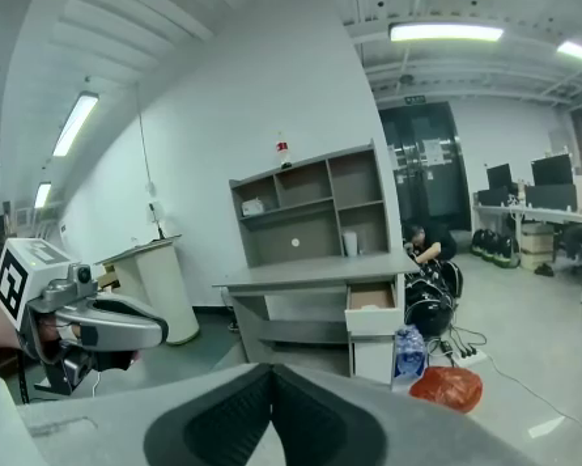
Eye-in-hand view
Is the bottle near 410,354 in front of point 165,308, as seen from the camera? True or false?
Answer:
True.
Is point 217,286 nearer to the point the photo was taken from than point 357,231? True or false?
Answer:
True.
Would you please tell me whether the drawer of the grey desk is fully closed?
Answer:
No, the drawer is pulled open.
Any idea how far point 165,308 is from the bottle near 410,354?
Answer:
157.4 centimeters.
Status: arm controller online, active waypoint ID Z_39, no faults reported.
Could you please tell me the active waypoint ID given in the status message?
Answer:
Waypoint ID Z_39
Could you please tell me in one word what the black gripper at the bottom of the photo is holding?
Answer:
Nothing
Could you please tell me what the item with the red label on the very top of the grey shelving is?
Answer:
A bottle
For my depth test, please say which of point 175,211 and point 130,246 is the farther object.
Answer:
Point 130,246.
